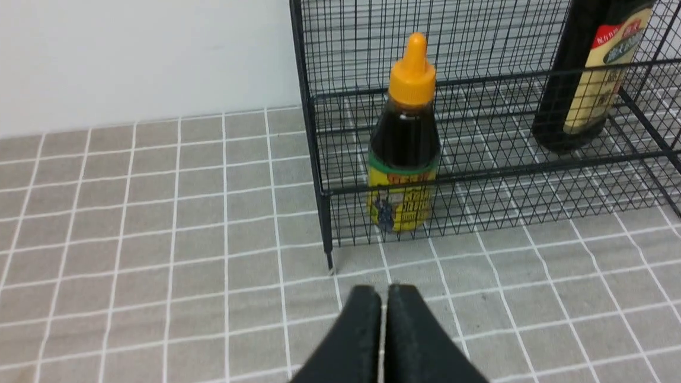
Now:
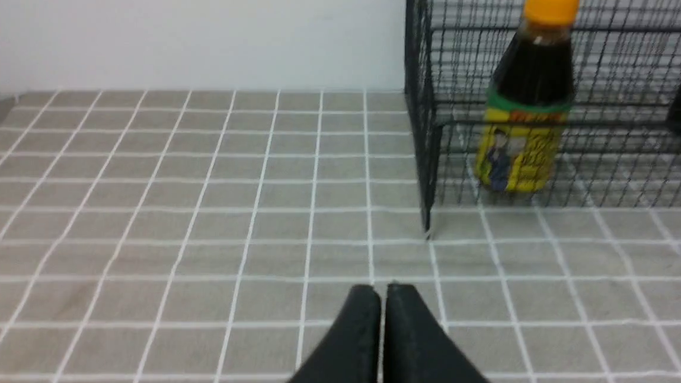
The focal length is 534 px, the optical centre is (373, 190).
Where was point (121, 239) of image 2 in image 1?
[49, 316]
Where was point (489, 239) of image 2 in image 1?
[385, 266]
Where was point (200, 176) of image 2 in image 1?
[114, 233]
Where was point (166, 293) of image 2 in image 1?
[102, 369]
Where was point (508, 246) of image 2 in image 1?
[401, 271]
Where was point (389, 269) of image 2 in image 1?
[300, 311]
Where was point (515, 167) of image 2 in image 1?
[397, 214]
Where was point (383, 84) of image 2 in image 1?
[282, 100]
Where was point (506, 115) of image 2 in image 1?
[384, 177]
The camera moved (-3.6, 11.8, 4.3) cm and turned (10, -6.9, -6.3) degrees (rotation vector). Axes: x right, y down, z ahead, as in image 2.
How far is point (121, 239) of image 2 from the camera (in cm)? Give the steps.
Match in image 1: (49, 316)
Lens distortion: small
With the camera's turn undone = (49, 316) rotated by (-10, 6.9, 6.3) degrees = (101, 374)
Shift in y = 374 - 239 = 135 px
Pixels from centre = 374 - 190 = 184 px
Depth = (focal length · move down - pixels from centre · move ahead) / shift = (534 · 11.8 - 184 · 4.3) / 135 = (6301.2 - 791.2) / 135 = 5510 / 135 = 40.8 cm
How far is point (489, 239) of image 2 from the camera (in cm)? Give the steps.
Match in image 1: (385, 266)
Lens distortion: small
With the camera's turn undone = (385, 266) rotated by (-10, 6.9, 6.3) degrees = (438, 370)
Shift in y = 370 - 239 = 131 px
Pixels from centre = 370 - 190 = 180 px
Depth = (focal length · move down - pixels from centre · move ahead) / shift = (534 · 11.8 - 180 · 4.3) / 131 = (6301.2 - 774) / 131 = 5527.2 / 131 = 42.2 cm
